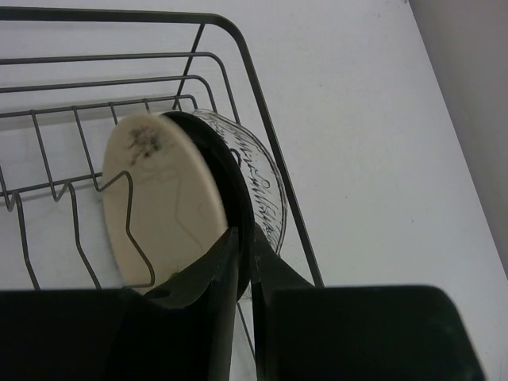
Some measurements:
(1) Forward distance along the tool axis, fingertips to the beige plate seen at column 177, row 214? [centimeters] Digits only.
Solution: 2.9
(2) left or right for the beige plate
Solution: left
